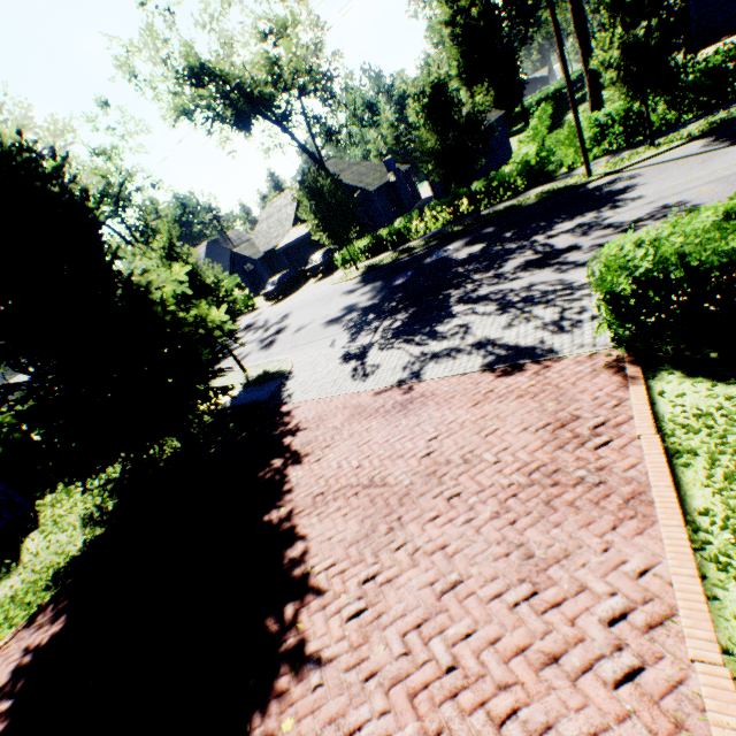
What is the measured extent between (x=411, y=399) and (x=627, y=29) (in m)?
15.6

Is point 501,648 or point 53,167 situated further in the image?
point 53,167

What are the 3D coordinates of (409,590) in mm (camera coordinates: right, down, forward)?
(462, 2447, 4047)

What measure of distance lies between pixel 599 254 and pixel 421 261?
12935 millimetres

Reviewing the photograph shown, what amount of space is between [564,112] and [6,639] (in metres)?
58.9

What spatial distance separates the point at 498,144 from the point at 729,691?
3576cm

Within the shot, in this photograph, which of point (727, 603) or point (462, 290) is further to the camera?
point (462, 290)

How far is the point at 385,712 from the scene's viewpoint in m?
3.13

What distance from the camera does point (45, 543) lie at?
30.4 ft

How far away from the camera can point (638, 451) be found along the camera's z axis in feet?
14.4

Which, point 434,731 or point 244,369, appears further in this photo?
point 244,369

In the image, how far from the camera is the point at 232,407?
44.0 ft

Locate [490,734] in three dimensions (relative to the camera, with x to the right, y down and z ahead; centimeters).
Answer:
(91, 271, 273)

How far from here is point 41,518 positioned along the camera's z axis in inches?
394

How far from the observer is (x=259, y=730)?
344 centimetres

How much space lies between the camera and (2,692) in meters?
5.46

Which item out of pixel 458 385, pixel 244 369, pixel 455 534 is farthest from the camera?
pixel 244 369

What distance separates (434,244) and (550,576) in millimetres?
18029

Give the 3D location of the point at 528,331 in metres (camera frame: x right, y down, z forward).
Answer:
(3.54, -0.80, 8.12)

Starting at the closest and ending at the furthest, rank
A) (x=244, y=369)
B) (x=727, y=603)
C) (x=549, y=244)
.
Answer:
(x=727, y=603), (x=549, y=244), (x=244, y=369)

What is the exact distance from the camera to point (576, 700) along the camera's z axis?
8.81ft

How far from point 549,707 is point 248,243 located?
45.8m

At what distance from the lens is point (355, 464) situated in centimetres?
679
